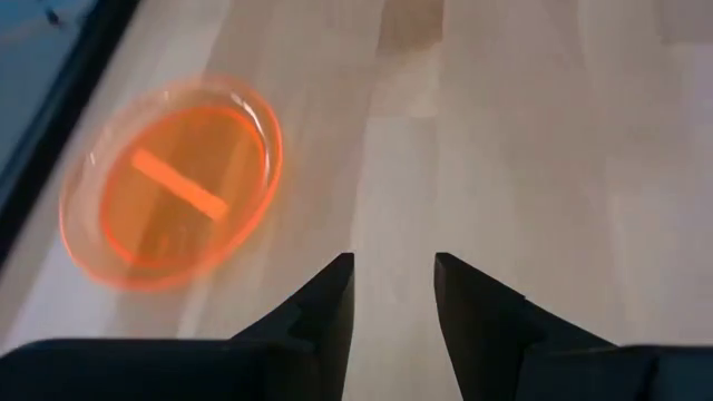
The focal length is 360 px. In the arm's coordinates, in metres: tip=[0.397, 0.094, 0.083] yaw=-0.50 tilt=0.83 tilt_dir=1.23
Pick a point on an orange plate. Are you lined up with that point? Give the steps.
Orange plate: at (169, 184)
Where the gripper would land if lowered straight down: (409, 317)
Gap right in the picture ≈ -0.165 m
Gap up in the picture ≈ 0.095 m
Picture right, in the arm's axes = (cos(yaw), sin(yaw)) = (cos(-0.50), sin(-0.50)) = (0.878, -0.479)
Picture up, in the arm's axes = (-sin(yaw), cos(yaw)) = (0.479, 0.878)
Move = gap right * picture right + gap up * picture up = -0.165 * (0.878, -0.479) + 0.095 * (0.479, 0.878) = (-0.099, 0.162) m
Goal = tip + move = (0.397, 0.094) + (-0.099, 0.162) = (0.298, 0.256) m
Distance to move = sqrt((-0.099)^2 + 0.162^2) = 0.190 m
Lined up (within 0.02 m)? 0.190 >= 0.02, so no
